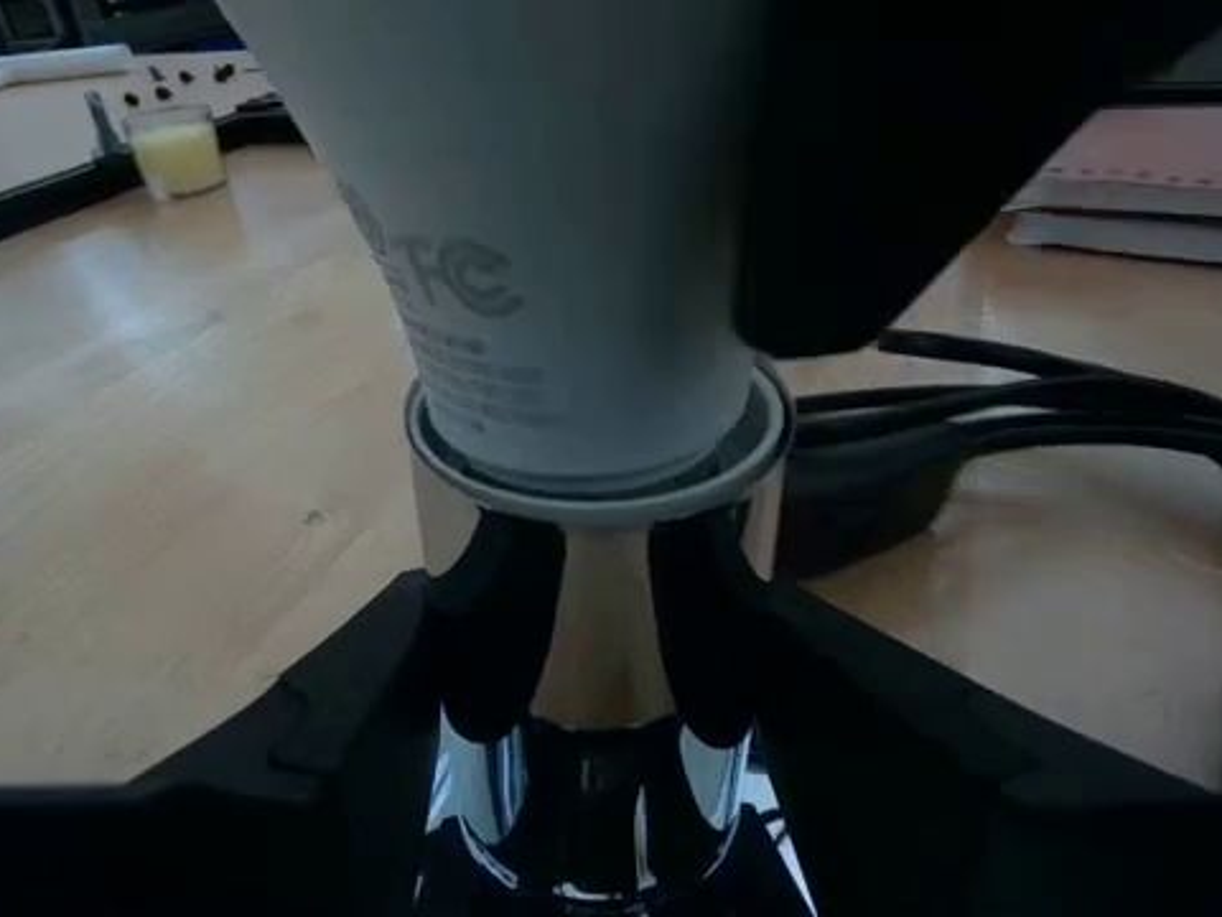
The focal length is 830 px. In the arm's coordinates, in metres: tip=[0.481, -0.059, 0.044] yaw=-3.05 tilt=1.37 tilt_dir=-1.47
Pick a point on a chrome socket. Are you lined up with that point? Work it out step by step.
Chrome socket: at (589, 635)
Going straight down, the gripper lands at: (592, 816)
Error right in the picture ~ -0.002 m
Error up in the picture ~ -0.021 m, ignoring height (the point only appears above the landing spot because of the viewpoint)
Picture right, in the arm's axes = (cos(yaw), sin(yaw)) = (cos(-3.05), sin(-3.05)) = (-0.996, -0.091)
Picture up, in the arm's axes = (-sin(yaw), cos(yaw)) = (0.091, -0.996)
Move = error right * picture right + error up * picture up = -0.002 * (-0.996, -0.091) + (-0.021) * (0.091, -0.996) = (0.000, 0.021) m
Goal = tip + move = (0.481, -0.059) + (0.000, 0.021) = (0.481, -0.038) m
Length of the move = sqrt(0.000**2 + 0.021**2) = 0.021 m
Lined up (within 0.02 m)? 0.021 >= 0.02, so no
